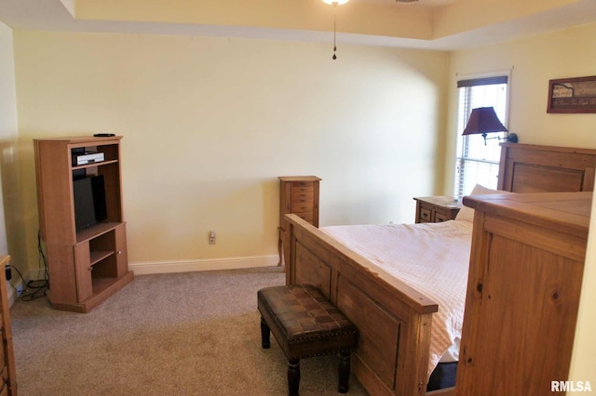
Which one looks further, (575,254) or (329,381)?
(329,381)

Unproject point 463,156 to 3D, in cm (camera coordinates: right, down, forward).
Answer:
(190, -48, 523)

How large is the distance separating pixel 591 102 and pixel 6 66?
4.90 m

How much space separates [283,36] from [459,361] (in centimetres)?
388

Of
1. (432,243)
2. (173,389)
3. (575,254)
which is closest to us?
(575,254)

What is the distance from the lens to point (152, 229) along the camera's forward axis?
464 cm

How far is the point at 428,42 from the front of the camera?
4.62m

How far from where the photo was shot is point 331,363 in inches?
117

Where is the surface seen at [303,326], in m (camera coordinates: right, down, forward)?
(0.03, 0.71, 2.49)

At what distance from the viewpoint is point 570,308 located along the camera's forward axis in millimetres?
885

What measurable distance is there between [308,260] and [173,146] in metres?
2.08

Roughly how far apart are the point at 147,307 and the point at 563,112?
391 cm

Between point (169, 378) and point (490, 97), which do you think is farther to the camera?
point (490, 97)

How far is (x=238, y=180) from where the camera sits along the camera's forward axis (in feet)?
15.8

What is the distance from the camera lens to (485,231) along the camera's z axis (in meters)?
1.08

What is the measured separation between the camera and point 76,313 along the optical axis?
3684 mm

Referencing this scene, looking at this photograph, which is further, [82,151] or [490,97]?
[490,97]

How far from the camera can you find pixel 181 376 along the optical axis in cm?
281

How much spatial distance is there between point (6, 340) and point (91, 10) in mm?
2726

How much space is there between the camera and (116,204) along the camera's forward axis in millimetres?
4371

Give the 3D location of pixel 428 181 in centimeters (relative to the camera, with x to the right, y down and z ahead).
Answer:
(157, -20, 546)

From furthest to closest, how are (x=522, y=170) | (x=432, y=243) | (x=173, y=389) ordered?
(x=522, y=170), (x=432, y=243), (x=173, y=389)

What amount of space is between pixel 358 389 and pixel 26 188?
11.5 ft
